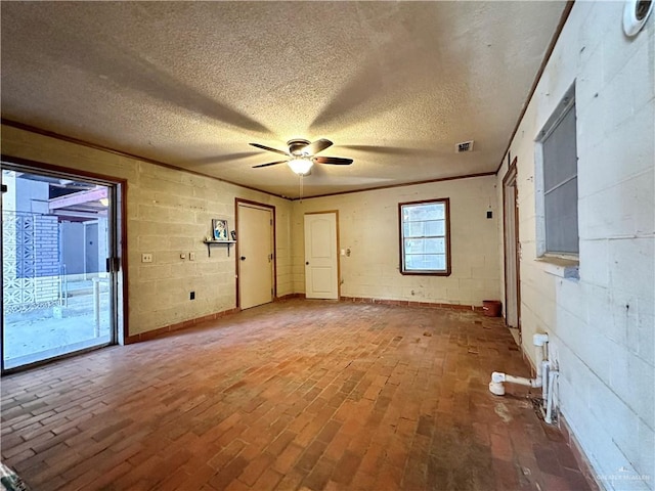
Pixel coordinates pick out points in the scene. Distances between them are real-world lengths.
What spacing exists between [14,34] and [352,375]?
3.26 m

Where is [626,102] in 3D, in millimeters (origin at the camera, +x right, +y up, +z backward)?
(1127, 537, -1021)

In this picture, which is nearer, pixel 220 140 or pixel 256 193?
pixel 220 140

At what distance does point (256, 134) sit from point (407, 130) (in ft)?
5.36

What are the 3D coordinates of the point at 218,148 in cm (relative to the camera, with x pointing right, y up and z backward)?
(-134, 119, -335)

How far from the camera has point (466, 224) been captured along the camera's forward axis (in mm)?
4879

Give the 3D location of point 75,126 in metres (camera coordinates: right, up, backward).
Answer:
(-2.51, 1.19, -2.70)

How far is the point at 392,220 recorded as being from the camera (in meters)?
5.50

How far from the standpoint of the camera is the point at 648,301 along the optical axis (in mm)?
923

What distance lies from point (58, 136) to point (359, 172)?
3.76 metres

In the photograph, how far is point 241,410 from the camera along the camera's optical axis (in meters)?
1.96

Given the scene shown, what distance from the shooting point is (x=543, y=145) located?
216 cm

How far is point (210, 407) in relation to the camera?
6.59 feet

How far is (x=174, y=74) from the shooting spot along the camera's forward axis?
1.93 metres

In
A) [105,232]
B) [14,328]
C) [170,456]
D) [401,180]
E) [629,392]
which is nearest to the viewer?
[629,392]

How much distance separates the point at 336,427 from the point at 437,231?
167 inches

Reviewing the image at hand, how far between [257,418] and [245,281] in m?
3.67

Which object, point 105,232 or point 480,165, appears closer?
point 105,232

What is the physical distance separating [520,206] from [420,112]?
1.44 meters

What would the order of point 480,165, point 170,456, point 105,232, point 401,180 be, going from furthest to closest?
point 401,180, point 480,165, point 105,232, point 170,456

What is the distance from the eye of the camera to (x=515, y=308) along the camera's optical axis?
3.75 metres

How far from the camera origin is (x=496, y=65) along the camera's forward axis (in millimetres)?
1909

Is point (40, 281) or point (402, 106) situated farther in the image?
point (40, 281)
